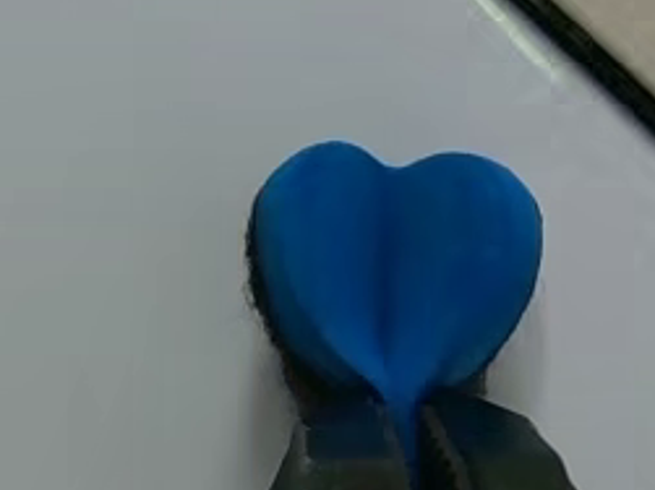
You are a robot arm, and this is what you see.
Prompt: open gripper how much for the eraser @ (395, 274)? [mm]
Response: 28mm

Prompt: Could you estimate how far the eraser @ (395, 274) is from the camera? [mm]
Response: 99mm

